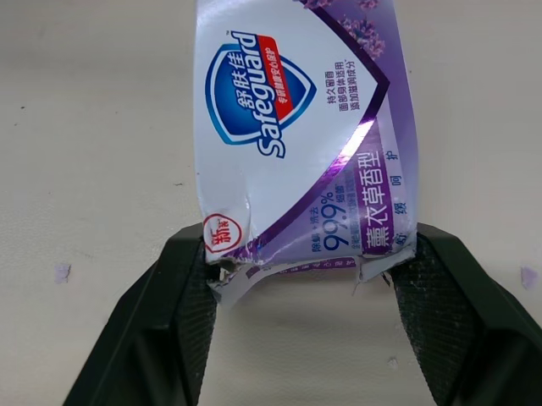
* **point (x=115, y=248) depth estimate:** 11 centimeters
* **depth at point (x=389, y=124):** 8 centimeters
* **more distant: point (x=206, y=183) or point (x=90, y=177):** Point (x=90, y=177)
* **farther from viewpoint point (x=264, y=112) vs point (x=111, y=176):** Point (x=111, y=176)
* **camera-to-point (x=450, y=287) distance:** 7 centimeters
